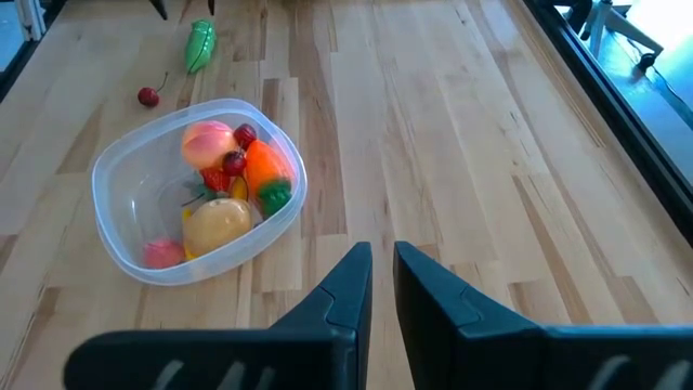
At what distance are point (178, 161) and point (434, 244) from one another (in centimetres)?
26.6

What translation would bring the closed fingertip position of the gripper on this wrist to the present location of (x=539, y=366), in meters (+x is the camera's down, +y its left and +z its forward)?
(-0.001, -0.009, -0.073)

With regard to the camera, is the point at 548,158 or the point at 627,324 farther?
the point at 548,158

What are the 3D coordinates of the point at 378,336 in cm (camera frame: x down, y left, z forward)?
(11.2, -2.2, 28.1)

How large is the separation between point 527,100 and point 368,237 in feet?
0.93

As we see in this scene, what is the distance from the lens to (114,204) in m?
0.33

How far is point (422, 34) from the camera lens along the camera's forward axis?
51.5 cm

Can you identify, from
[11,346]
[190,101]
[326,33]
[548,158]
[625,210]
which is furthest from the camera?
[326,33]

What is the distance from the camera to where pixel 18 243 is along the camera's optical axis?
0.32m

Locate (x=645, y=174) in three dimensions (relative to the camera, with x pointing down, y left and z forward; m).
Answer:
(-0.024, -0.316, 0.371)

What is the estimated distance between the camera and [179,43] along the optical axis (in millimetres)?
498

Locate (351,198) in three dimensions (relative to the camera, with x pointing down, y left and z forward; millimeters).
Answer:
(2, -1, 353)

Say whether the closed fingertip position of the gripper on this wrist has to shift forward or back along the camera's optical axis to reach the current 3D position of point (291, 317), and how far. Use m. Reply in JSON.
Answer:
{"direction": "back", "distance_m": 0.048}

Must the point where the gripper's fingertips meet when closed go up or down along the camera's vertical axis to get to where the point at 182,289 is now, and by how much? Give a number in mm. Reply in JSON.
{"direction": "down", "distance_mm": 61}

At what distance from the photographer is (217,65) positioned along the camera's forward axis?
470mm

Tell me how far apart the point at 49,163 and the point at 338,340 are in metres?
0.47

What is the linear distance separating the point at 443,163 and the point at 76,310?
366 millimetres

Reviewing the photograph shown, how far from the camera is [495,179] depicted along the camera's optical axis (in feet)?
1.21

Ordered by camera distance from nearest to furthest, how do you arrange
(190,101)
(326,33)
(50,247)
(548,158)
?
1. (50,247)
2. (548,158)
3. (190,101)
4. (326,33)

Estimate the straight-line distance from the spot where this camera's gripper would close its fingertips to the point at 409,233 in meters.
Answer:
0.23

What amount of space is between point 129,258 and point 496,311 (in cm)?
32.8

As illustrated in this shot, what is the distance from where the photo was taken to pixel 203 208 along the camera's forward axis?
29.1 centimetres

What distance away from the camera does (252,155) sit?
1.109 ft

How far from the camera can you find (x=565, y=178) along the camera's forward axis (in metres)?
0.37

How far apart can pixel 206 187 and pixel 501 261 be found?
28.8cm

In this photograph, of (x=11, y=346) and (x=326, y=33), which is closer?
(x=11, y=346)
